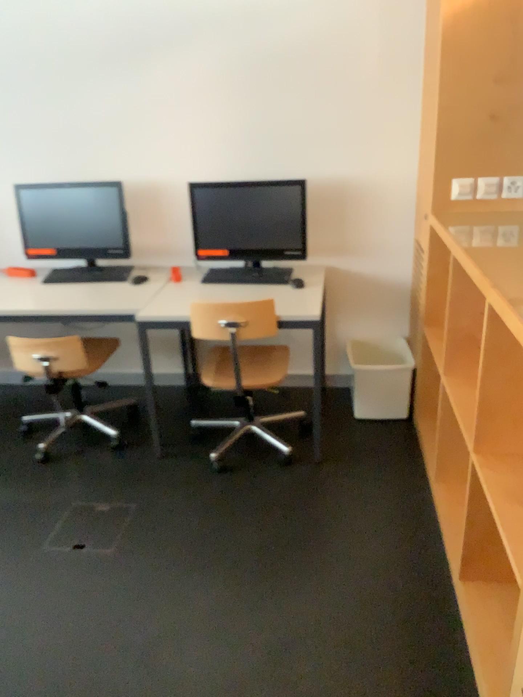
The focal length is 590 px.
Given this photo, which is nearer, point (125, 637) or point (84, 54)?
point (125, 637)

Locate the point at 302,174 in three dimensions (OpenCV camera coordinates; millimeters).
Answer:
(219, -868, 3061)

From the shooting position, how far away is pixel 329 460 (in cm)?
273

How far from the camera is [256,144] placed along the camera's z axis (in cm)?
301

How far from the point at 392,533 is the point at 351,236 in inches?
61.6

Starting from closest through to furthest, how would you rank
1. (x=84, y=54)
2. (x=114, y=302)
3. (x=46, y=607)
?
(x=46, y=607) < (x=114, y=302) < (x=84, y=54)

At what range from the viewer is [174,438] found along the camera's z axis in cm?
296

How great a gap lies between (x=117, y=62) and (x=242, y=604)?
8.40 ft

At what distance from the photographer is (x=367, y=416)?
3.04m

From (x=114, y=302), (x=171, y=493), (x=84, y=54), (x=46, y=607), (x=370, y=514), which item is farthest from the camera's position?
(x=84, y=54)

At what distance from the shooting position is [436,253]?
8.55 feet

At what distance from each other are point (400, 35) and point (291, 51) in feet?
1.67

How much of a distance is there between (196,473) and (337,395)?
1.10 m

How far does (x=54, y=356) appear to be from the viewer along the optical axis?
2.78m

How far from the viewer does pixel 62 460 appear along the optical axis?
9.30ft

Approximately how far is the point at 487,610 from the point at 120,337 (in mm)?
2069

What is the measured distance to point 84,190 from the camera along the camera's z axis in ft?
9.88

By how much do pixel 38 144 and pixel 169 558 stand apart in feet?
7.39

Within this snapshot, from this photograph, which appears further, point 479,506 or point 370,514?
point 370,514

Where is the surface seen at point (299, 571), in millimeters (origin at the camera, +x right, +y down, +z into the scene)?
(139, 815, 2074)

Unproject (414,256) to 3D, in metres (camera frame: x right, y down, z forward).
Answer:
(0.75, -0.42, 2.88)

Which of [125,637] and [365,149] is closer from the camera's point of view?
[125,637]

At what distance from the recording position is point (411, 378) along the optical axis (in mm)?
3012
